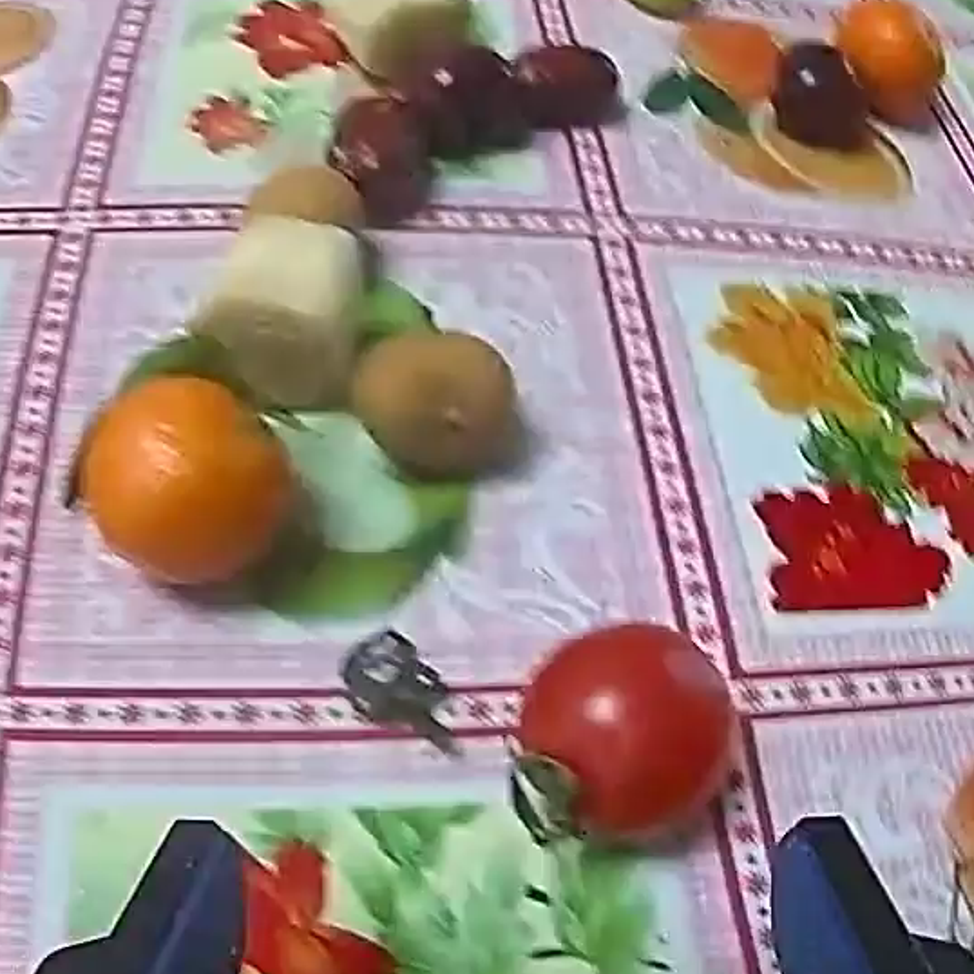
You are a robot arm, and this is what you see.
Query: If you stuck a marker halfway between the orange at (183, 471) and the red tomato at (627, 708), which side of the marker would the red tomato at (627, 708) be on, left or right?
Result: Right.
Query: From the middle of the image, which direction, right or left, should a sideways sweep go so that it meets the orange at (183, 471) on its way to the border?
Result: Left.
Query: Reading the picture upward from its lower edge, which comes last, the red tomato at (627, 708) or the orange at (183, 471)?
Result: The orange.
